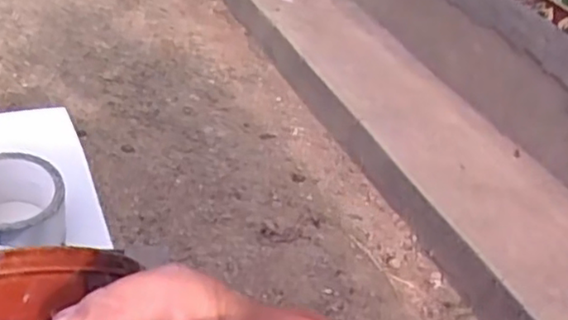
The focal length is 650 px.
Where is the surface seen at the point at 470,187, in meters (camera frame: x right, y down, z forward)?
(0.307, 0.045, 1.177)

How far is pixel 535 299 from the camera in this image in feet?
3.275

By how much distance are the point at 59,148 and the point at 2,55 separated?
0.831m

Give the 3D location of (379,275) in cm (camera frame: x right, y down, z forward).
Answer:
(14.5, 18.2, 108.3)

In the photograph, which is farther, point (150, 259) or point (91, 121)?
point (91, 121)

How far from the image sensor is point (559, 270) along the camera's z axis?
104.6 cm

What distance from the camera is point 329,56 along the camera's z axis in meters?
1.454

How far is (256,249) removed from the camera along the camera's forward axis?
1066 mm

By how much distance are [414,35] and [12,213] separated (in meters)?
1.059

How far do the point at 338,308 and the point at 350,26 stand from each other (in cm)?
72.9

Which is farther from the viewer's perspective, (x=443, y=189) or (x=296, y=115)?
(x=296, y=115)

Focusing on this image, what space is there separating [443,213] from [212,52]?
0.673 m

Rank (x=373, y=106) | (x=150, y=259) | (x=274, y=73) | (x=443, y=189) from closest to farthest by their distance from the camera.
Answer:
1. (x=150, y=259)
2. (x=443, y=189)
3. (x=373, y=106)
4. (x=274, y=73)

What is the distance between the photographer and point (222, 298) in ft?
0.823

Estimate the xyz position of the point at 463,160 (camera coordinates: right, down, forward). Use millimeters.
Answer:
(310, 0, 1229)

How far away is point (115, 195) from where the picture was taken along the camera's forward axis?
3.579 ft

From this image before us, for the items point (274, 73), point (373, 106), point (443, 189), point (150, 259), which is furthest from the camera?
point (274, 73)

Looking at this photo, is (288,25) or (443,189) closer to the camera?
(443,189)

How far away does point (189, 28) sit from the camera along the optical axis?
1583 mm

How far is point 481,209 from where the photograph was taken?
3.718 feet

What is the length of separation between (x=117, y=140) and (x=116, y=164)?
74 mm

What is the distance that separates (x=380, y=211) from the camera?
120.3 cm

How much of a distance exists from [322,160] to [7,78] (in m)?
0.666
